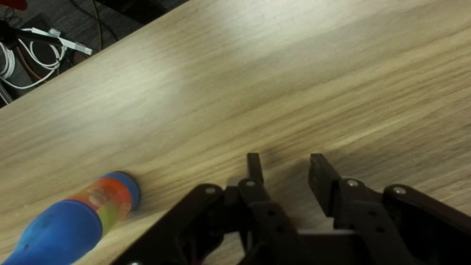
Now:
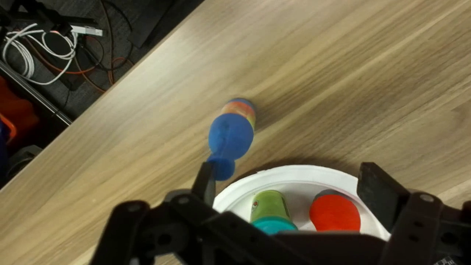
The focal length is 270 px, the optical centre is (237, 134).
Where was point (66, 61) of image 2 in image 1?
[48, 70]
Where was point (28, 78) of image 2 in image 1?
[5, 78]
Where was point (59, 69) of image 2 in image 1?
[38, 77]
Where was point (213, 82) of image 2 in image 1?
[95, 147]
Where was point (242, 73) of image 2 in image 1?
[130, 144]
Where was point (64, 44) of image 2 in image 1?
[50, 54]
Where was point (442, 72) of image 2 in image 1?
hidden
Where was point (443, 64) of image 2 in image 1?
hidden
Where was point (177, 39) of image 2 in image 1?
[59, 89]
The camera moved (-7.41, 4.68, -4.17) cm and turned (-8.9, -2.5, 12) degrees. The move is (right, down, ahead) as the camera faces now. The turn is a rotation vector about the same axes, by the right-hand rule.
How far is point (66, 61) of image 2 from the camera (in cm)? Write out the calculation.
Match in image 1: (48, 70)
Lens distortion: small
Without the rotation = (48, 70) rotated by (8.9, 2.5, -12) degrees = (45, 68)
Parallax in x = 45 - 66 = -21 px
Pixels from centre = 45 - 237 = -192 px
Depth = (focal length · move right - pixels from centre · move ahead) / parallax = (270 · (-7.41) - (-192) · (-4.17)) / (-21) = (-2000.7 - 800.64) / (-21) = -2801.34 / (-21) = 133.4 cm
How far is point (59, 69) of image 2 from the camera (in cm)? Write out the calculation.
Match in image 1: (38, 77)
Lens distortion: small
Without the rotation = (38, 77) rotated by (8.9, 2.5, -12) degrees = (38, 77)
Parallax in x = 38 - 59 = -21 px
Pixels from centre = 38 - 237 = -199 px
Depth = (focal length · move right - pixels from centre · move ahead) / parallax = (270 · (-7.41) - (-199) · (-4.17)) / (-21) = (-2000.7 - 829.83) / (-21) = -2830.53 / (-21) = 134.8 cm
